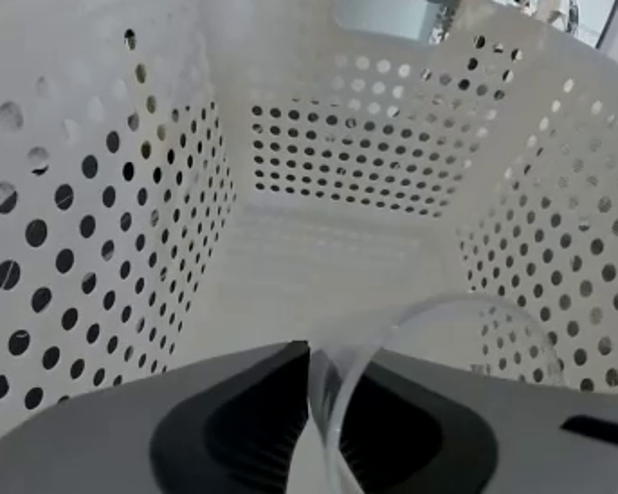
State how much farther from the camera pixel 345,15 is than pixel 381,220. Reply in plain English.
How much farther pixel 345,15 is than pixel 381,220 from the camera: 33.6 cm.
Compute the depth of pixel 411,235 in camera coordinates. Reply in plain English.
The camera's distance to pixel 411,235 comes out to 28.9 cm.
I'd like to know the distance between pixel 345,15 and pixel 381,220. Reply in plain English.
The segment joining pixel 345,15 and pixel 381,220 has a length of 73.3 cm.
